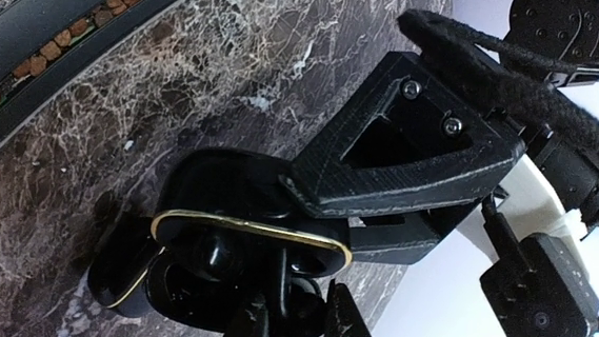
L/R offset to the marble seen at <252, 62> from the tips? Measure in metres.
0.026 metres left

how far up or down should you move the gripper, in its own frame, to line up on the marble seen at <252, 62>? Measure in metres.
0.025 metres up

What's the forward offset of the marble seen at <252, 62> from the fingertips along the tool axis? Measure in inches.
5.6 inches

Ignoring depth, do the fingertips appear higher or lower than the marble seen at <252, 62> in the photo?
lower

